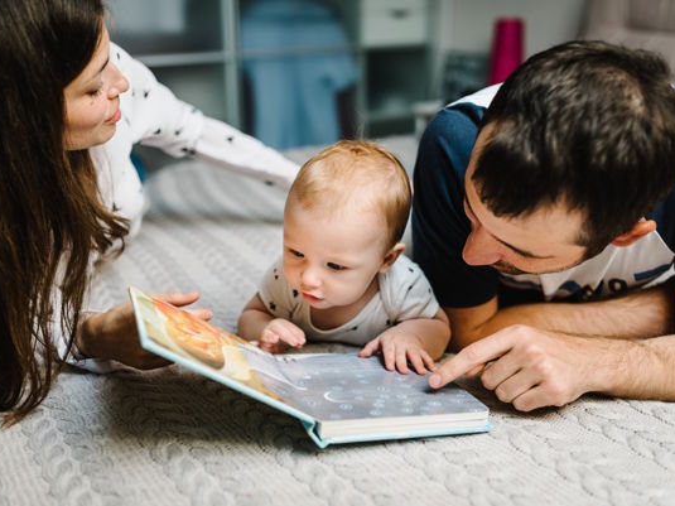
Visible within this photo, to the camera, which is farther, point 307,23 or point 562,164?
point 307,23

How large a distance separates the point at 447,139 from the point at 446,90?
8.29 feet

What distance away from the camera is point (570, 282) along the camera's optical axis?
42.9 inches

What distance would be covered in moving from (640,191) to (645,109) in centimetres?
9

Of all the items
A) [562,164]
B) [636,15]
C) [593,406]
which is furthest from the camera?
[636,15]

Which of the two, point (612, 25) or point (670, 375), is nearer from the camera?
point (670, 375)

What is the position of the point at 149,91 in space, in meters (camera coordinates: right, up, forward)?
(-0.37, 0.32, 1.46)

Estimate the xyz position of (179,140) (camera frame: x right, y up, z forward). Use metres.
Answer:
(-0.34, 0.24, 1.58)

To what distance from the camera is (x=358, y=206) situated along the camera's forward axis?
946mm

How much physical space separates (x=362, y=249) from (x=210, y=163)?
33.1 inches

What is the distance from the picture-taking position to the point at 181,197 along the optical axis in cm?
191

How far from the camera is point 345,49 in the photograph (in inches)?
128

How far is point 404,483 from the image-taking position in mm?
744

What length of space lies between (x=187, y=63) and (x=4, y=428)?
2255 mm

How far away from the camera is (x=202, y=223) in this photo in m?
1.70

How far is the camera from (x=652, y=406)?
908mm

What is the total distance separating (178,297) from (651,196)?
573 millimetres

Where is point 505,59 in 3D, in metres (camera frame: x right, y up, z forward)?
(0.66, 0.76, 2.90)

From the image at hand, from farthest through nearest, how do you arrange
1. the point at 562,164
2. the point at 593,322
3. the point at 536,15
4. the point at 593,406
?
the point at 536,15 > the point at 593,322 > the point at 593,406 > the point at 562,164

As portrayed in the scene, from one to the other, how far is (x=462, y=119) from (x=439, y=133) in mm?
37

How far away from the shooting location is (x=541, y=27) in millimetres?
3056

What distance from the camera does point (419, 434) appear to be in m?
0.80

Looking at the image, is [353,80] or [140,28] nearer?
[140,28]
